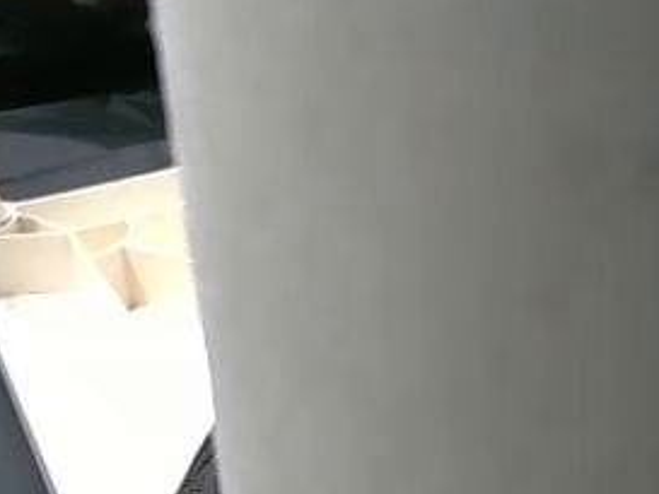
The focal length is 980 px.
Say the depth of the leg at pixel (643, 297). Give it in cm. 4.1 centimeters
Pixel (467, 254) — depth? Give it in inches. 1.6 inches
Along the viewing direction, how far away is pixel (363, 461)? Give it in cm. 4.7 centimeters
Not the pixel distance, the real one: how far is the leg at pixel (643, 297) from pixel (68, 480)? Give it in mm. 318 millimeters
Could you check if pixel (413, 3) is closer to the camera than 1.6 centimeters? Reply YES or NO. NO
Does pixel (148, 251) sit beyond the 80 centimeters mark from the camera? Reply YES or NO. NO
